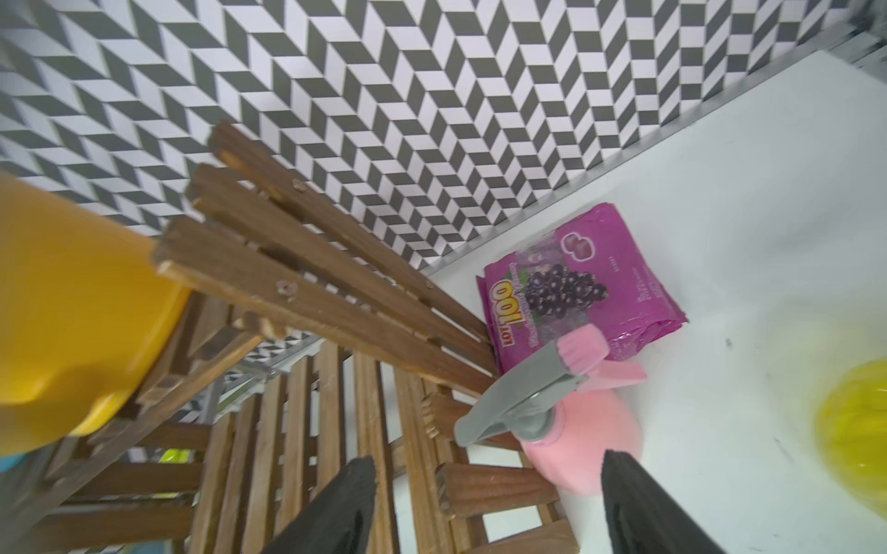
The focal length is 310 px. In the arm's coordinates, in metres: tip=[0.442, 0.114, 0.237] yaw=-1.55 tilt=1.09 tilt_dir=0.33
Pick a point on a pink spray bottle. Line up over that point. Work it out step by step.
Pink spray bottle: pixel (591, 446)
Spot straight below the gripper: (582, 480)
Error right in the image ~ 0.010 m
Error up in the image ~ 0.018 m
Image right, in the arm's axes = (cos(yaw), sin(yaw)) = (cos(-1.55), sin(-1.55)) = (0.021, -1.000)
Image up, in the arm's axes = (-sin(yaw), cos(yaw)) = (1.000, 0.021)
Move = error right * image right + error up * image up = 0.010 * (0.021, -1.000) + 0.018 * (1.000, 0.021) = (0.018, -0.010) m
Goal = tip + move = (0.442, 0.114) + (0.018, -0.010) = (0.460, 0.104) m
Distance to move = sqrt(0.018**2 + (-0.010)**2) = 0.021 m
Already lined up (within 0.02 m)? 0.021 >= 0.02, so no
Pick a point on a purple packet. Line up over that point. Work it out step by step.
Purple packet: pixel (576, 287)
Spot straight below the gripper: (582, 480)
Error right in the image ~ 0.013 m
Error up in the image ~ 0.149 m
Image right, in the arm's axes = (cos(yaw), sin(yaw)) = (cos(-1.55), sin(-1.55)) = (0.021, -1.000)
Image up, in the arm's axes = (-sin(yaw), cos(yaw)) = (1.000, 0.021)
Move = error right * image right + error up * image up = 0.013 * (0.021, -1.000) + 0.149 * (1.000, 0.021) = (0.149, -0.010) m
Goal = tip + move = (0.442, 0.114) + (0.149, -0.010) = (0.591, 0.104) m
Distance to move = sqrt(0.149**2 + (-0.010)**2) = 0.149 m
Already lined up (within 0.02 m)? 0.149 >= 0.02, so no
